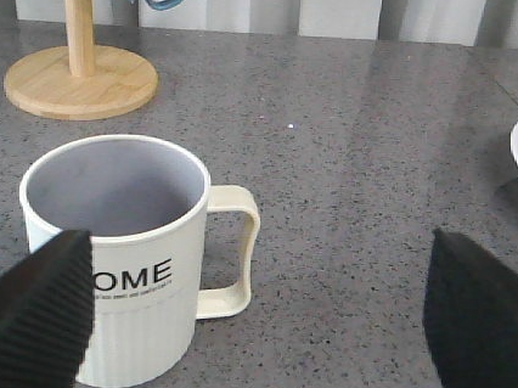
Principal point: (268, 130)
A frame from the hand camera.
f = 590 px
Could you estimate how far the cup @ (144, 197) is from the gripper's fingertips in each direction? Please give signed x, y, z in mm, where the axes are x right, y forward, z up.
[-67, 200, -4]
